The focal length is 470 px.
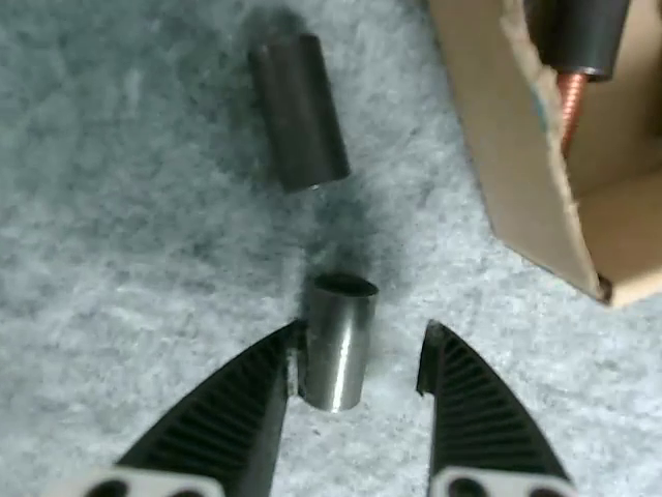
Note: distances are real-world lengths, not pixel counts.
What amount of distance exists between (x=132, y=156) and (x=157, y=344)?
2.10 inches

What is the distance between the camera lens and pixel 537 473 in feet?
0.253

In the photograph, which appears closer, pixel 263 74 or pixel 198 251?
pixel 263 74

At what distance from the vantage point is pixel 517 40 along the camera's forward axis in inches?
3.15

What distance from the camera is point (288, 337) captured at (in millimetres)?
117

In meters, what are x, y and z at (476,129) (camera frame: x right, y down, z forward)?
(0.034, -0.030, 0.120)

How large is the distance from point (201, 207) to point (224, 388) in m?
0.053

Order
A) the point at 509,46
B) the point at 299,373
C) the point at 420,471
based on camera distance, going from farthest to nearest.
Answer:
1. the point at 420,471
2. the point at 299,373
3. the point at 509,46

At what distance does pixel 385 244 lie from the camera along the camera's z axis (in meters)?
0.137

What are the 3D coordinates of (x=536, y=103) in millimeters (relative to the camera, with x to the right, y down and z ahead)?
(33, -25, 81)

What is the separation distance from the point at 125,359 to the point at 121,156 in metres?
0.058

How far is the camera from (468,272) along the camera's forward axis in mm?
142

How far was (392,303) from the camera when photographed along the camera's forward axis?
14.2 cm

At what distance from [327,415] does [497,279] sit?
0.068m

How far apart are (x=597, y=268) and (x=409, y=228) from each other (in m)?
0.054

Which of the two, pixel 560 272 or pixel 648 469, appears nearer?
pixel 560 272

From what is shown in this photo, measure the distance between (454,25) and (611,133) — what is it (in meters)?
0.061

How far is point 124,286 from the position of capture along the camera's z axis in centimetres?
13.1

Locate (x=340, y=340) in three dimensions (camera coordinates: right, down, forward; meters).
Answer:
(-0.001, 0.024, 0.125)

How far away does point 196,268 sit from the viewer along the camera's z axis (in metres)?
0.132

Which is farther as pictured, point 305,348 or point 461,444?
point 305,348

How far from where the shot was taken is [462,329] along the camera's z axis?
14.6 cm

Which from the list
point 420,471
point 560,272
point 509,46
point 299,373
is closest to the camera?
point 509,46
